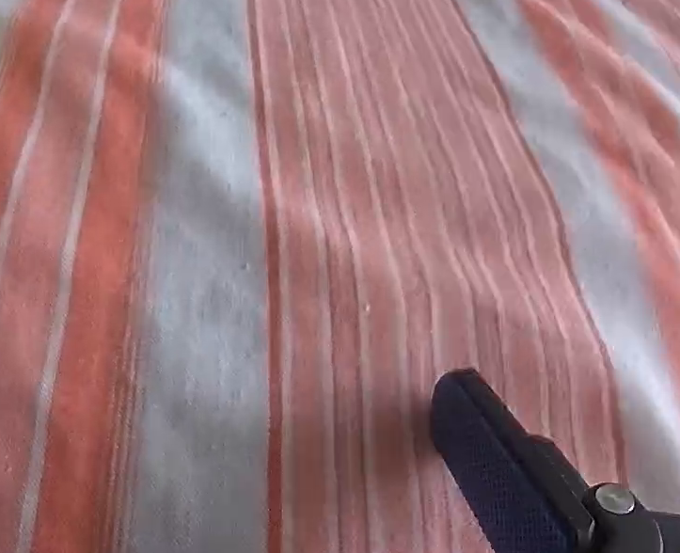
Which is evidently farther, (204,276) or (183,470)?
(204,276)

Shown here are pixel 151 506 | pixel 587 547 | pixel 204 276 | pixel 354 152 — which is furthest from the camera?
pixel 354 152

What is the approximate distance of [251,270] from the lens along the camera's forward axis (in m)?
0.129

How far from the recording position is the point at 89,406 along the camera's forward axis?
10.6 cm

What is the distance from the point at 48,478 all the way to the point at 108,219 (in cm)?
6.2

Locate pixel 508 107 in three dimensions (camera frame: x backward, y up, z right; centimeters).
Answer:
(-17.7, 5.2, 5.6)

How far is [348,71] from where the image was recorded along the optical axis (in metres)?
0.171

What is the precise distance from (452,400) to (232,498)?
45 mm

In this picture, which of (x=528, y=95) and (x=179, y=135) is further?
(x=528, y=95)

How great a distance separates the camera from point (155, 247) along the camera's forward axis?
0.416 ft

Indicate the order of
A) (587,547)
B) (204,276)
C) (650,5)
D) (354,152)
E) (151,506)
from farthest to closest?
(650,5) → (354,152) → (204,276) → (151,506) → (587,547)

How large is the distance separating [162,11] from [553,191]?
0.445 ft

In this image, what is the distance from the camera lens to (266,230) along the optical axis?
0.443 feet

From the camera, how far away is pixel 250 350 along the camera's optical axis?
0.393 ft

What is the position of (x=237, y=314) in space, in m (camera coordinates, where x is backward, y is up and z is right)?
(-0.123, -0.008, -0.022)

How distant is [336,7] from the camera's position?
18.8 cm

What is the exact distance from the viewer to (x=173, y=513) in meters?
0.100

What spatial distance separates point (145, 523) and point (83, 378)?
0.032 m

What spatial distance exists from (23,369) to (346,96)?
0.115 m

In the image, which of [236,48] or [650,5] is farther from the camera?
[650,5]

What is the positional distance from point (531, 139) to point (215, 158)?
9.7 centimetres

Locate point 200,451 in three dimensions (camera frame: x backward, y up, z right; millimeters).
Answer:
(-107, -34, -25)

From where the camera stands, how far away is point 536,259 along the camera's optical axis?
0.485 feet
